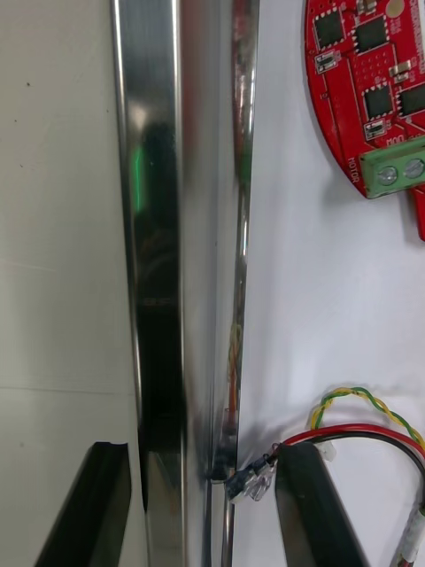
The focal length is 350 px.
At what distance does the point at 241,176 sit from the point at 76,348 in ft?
0.238

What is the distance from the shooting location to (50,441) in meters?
0.125

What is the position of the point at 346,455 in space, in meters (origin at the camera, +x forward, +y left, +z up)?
(0.118, -0.048, -0.059)

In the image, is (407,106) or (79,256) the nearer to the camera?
(407,106)

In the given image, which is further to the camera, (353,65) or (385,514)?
(385,514)

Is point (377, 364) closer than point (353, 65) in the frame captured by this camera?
No

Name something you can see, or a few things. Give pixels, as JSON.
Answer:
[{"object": "metal tray", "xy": [162, 221]}]

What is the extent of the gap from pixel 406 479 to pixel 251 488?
0.054 m

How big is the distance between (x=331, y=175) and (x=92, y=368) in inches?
3.57

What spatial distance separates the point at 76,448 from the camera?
4.96 inches

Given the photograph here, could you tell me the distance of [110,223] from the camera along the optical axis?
0.096 metres

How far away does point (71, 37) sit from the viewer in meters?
0.080

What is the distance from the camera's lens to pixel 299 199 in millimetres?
89

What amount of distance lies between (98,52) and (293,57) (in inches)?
1.78

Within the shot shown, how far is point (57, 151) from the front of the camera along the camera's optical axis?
90 mm

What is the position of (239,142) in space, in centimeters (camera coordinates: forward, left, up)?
(8.4, -0.8, 3.4)

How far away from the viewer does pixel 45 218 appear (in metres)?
0.096

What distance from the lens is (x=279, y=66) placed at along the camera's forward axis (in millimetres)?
79
